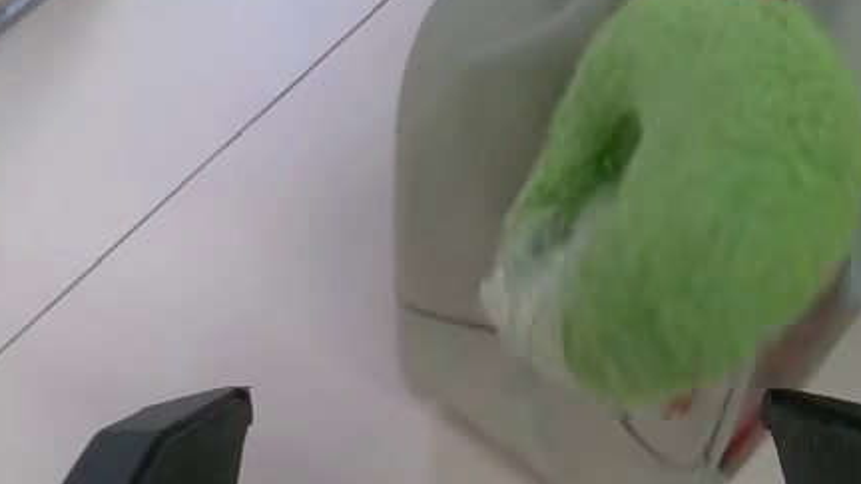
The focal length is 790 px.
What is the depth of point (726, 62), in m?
0.080
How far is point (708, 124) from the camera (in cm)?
7.7
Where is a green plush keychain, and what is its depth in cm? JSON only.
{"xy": [686, 216], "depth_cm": 7.5}
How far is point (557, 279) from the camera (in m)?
0.079
